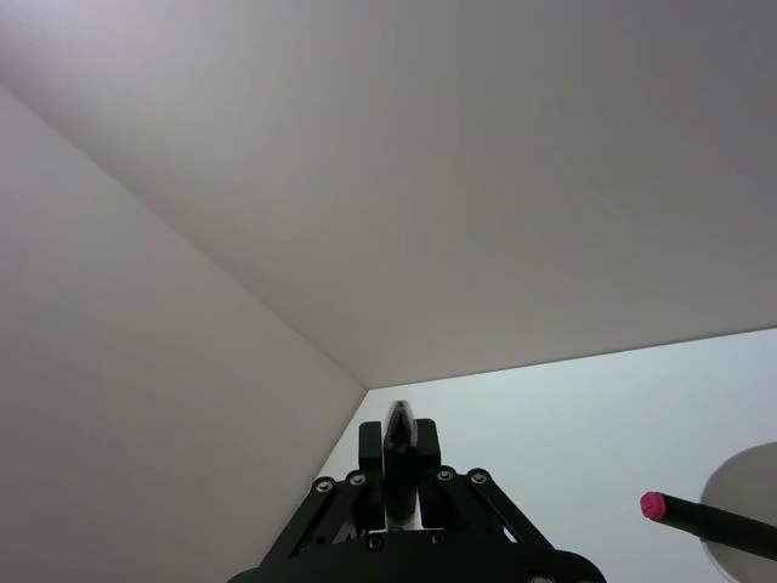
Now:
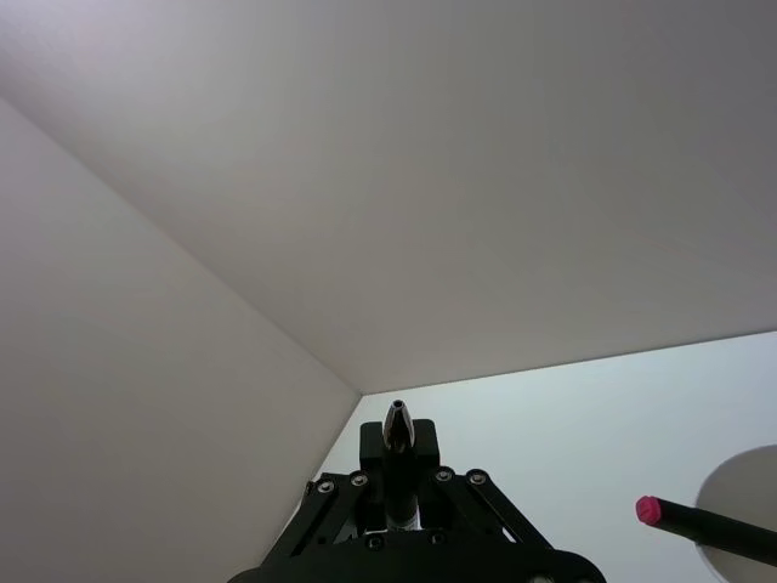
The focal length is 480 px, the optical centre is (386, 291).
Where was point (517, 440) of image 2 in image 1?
[523, 435]
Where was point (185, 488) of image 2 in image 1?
[193, 481]
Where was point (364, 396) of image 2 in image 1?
[371, 390]
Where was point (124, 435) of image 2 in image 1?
[133, 428]
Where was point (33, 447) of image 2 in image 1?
[44, 439]
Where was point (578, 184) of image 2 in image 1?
[585, 178]
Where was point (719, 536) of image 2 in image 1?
[723, 531]
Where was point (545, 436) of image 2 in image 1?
[551, 431]
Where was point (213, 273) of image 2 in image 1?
[219, 268]
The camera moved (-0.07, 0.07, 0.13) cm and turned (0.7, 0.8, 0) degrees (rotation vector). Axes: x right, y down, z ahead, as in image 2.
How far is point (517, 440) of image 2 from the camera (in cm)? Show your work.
Same point in image 1: (523, 435)
Lens distortion: small
Without the rotation = (523, 435) rotated by (-0.7, -0.8, 0) degrees = (516, 441)
Parallax in x = 516 - 517 = -1 px, too small to triangulate
Depth ~ 61.2 cm
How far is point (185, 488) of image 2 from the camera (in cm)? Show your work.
Same point in image 1: (193, 481)
Lens distortion: small
Without the rotation = (193, 481) rotated by (-0.7, -0.8, 0) degrees = (184, 489)
Parallax in x = 184 - 185 = -1 px, too small to triangulate
Depth ~ 79.6 cm
